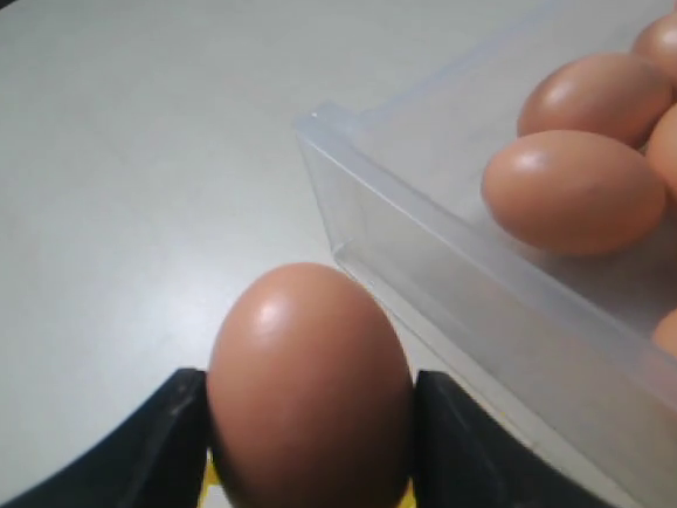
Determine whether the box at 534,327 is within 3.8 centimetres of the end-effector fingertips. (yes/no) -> No.
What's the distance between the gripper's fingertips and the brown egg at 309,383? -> About 2.5 centimetres from the brown egg at 309,383.
